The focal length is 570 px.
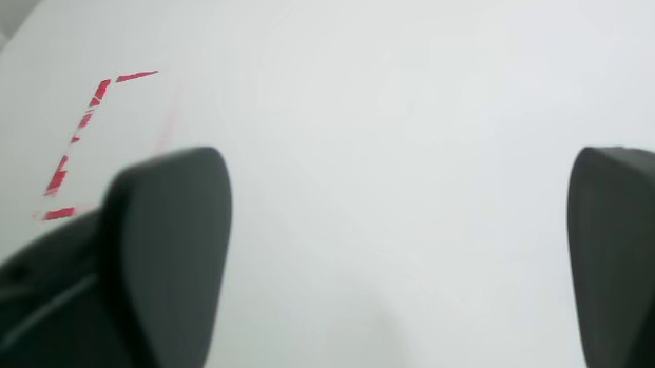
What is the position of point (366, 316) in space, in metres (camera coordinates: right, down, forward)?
(0.019, 0.062, 0.264)

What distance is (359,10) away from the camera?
0.47 meters

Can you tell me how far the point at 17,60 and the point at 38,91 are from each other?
8.4 centimetres

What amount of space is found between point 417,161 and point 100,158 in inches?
9.29

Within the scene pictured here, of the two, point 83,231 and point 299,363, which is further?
point 299,363

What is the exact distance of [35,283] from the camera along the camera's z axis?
0.08 m

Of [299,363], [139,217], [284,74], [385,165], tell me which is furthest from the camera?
[284,74]

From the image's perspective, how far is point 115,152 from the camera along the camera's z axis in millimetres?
436

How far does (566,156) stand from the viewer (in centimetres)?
28.8

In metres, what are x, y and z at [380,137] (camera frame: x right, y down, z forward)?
(0.034, -0.028, 0.352)

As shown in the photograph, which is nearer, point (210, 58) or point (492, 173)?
point (492, 173)

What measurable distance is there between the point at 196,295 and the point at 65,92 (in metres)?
0.48

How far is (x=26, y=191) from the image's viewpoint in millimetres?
436

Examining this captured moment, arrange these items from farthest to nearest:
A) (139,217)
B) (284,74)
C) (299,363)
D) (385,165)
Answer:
(284,74) → (385,165) → (299,363) → (139,217)

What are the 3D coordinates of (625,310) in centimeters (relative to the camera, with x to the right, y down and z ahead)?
(4.4, 1.8, 7.8)

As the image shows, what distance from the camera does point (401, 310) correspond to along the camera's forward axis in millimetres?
259

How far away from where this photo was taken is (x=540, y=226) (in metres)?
0.26

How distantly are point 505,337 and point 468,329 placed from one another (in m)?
0.02

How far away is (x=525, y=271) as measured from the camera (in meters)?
0.25

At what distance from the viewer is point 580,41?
35.1cm

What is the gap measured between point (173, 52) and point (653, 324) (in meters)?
0.50

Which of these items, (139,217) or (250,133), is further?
(250,133)

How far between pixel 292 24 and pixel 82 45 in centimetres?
21.8
